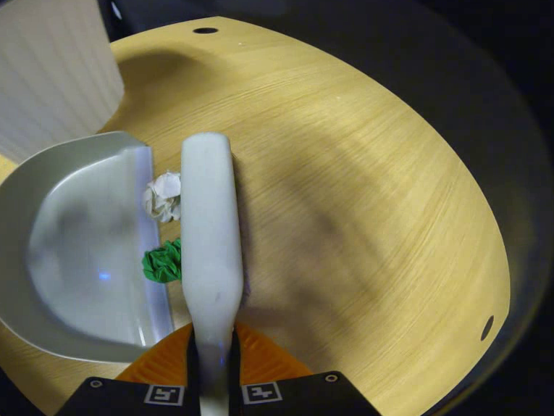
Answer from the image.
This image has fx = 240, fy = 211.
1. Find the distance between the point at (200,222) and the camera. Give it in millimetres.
111 millimetres
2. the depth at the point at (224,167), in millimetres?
128 millimetres
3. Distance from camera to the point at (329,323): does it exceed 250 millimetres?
no
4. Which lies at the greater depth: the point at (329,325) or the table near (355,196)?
the table near (355,196)
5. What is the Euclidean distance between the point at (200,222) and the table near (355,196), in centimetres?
14.3 centimetres
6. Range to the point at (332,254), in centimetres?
17.8 centimetres
